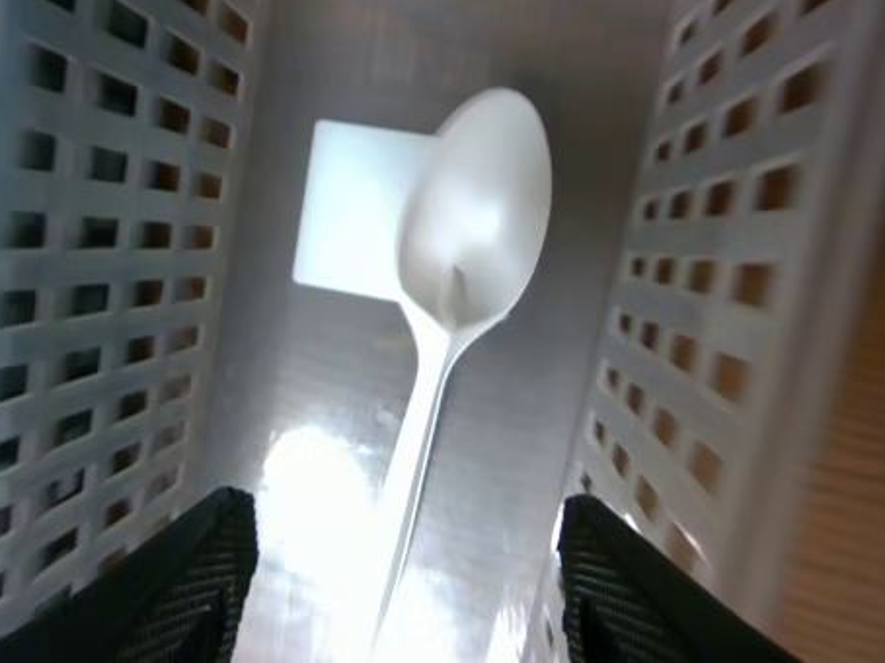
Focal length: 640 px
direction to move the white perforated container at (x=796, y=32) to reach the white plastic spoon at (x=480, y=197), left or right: left
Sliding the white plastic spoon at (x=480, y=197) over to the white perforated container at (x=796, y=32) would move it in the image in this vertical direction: up.
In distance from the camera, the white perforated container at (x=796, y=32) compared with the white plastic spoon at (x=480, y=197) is closer.
